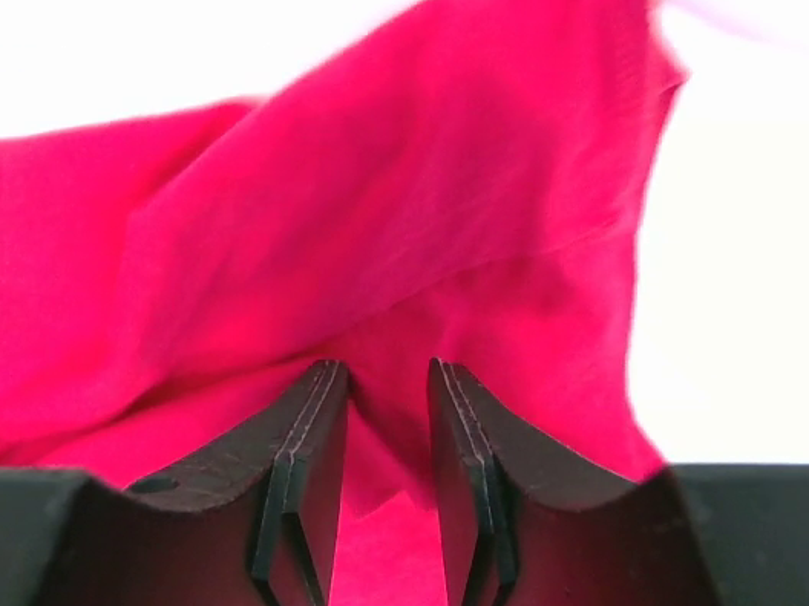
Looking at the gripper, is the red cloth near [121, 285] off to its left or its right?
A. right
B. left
B.
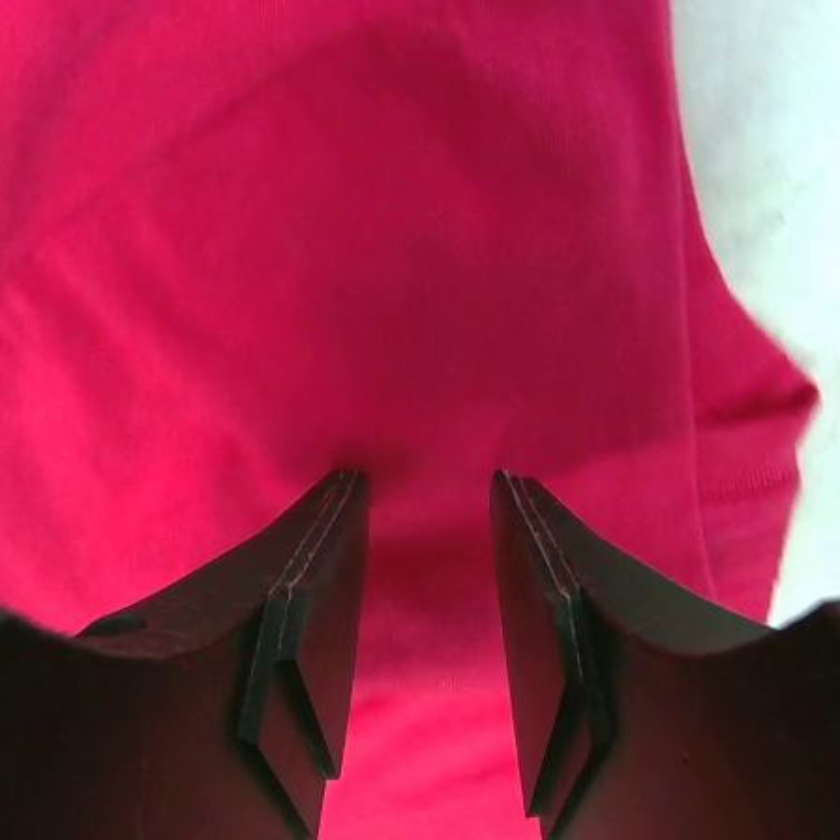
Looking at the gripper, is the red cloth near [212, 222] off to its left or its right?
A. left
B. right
A.
